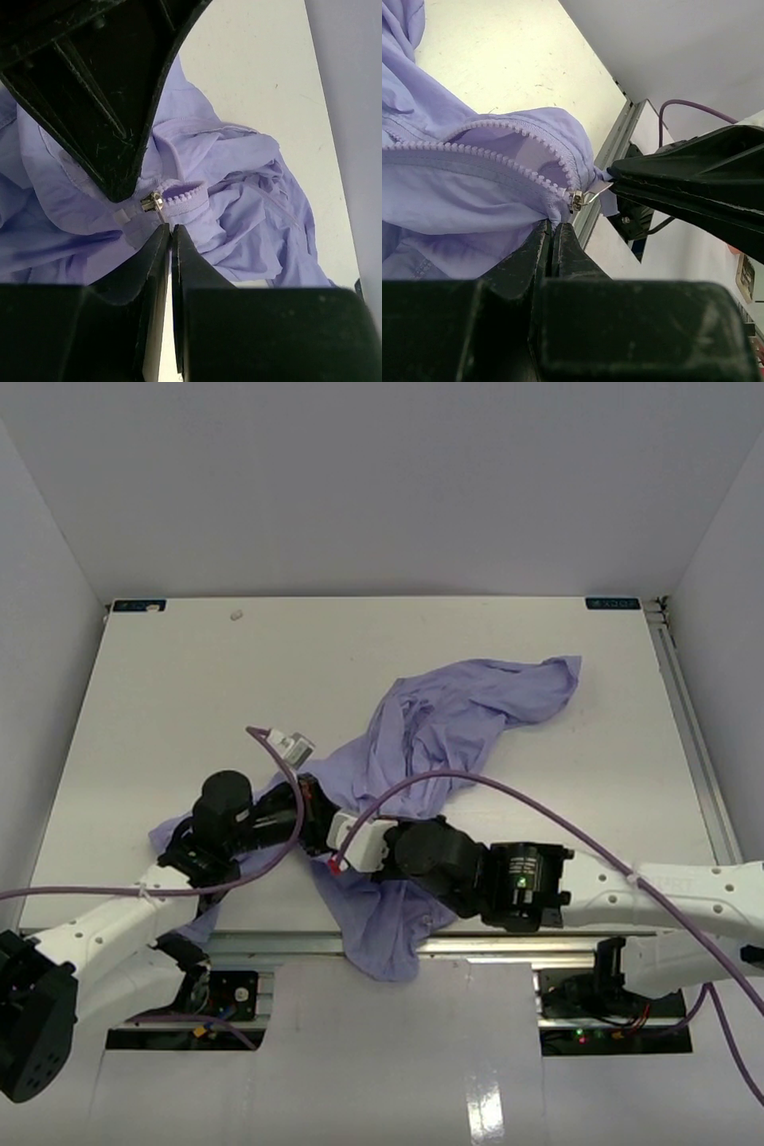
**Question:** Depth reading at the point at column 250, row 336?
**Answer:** 3.1 cm

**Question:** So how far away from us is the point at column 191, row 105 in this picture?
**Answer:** 34.6 cm

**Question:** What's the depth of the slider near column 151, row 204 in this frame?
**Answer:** 15.7 cm

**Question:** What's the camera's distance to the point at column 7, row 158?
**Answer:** 25.0 cm

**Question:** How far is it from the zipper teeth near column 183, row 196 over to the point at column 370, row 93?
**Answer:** 59.5 cm

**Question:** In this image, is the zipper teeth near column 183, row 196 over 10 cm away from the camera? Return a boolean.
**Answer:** True

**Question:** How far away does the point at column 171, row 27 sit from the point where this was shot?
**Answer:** 11.2 cm

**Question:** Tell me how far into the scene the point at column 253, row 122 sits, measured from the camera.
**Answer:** 50.0 cm

